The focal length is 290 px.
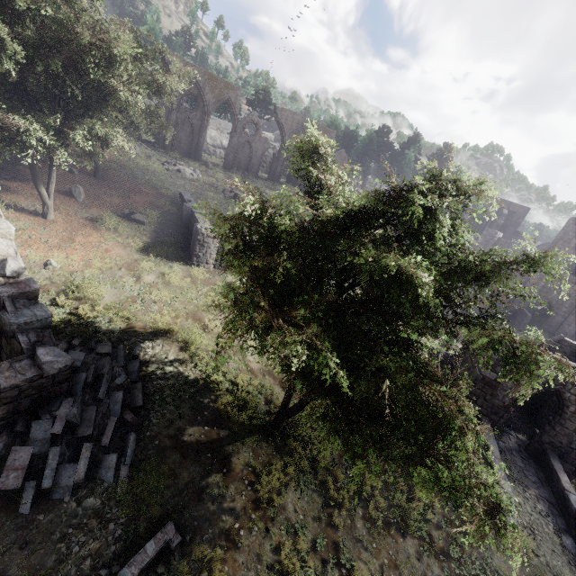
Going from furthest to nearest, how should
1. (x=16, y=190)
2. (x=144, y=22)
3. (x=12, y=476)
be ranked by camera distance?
(x=144, y=22) > (x=16, y=190) > (x=12, y=476)

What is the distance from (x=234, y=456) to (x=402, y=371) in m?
6.84

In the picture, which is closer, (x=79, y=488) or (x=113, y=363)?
(x=79, y=488)

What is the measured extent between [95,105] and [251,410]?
15.1 metres

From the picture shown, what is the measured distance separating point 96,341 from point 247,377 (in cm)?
593

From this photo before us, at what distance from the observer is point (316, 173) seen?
25.9 feet

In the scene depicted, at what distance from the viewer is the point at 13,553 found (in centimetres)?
600

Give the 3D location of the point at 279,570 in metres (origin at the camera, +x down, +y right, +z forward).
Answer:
(7.21, -0.22, 7.36)

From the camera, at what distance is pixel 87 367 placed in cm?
925

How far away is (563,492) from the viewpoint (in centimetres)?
1248

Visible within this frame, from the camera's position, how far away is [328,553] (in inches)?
323

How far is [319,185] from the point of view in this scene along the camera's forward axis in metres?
8.57

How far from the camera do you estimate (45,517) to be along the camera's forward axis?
6617mm

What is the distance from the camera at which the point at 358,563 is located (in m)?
8.27

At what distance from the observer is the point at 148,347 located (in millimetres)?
11398

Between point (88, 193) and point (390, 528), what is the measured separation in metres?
23.5

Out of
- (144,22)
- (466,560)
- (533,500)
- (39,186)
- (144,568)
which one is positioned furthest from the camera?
(144,22)

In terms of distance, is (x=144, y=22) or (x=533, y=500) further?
(x=144, y=22)

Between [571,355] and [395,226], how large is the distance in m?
19.8

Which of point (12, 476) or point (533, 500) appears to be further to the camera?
point (533, 500)

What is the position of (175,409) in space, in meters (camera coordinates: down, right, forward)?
(4.06, -3.78, 9.65)

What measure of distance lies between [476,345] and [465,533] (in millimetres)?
8296

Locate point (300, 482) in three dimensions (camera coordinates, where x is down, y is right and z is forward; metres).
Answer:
(6.45, 0.40, 9.54)
